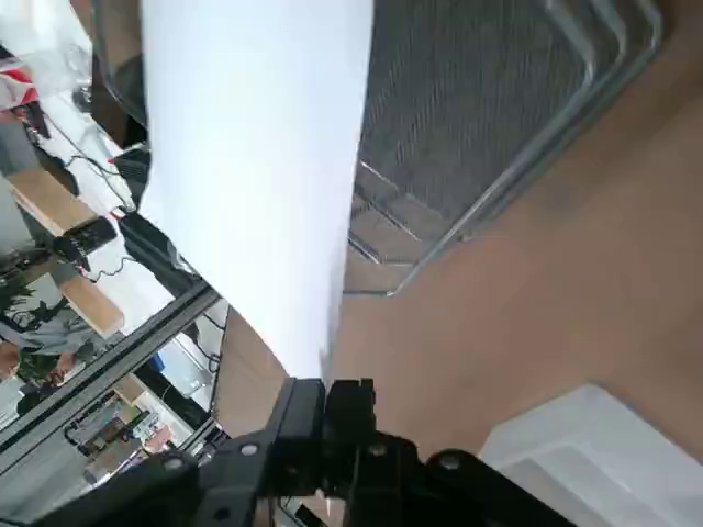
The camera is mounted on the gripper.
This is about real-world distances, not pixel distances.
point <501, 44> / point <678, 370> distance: 419 mm
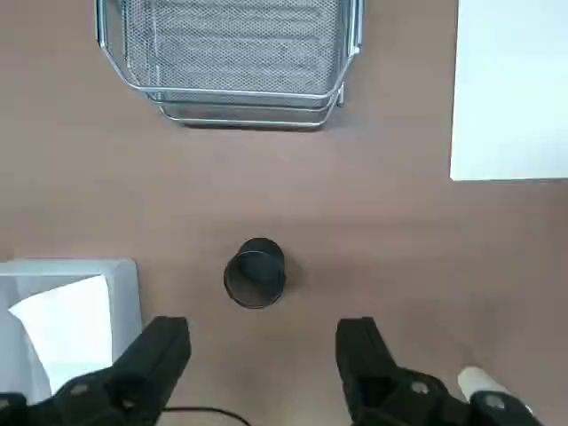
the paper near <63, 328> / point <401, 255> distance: 619 mm
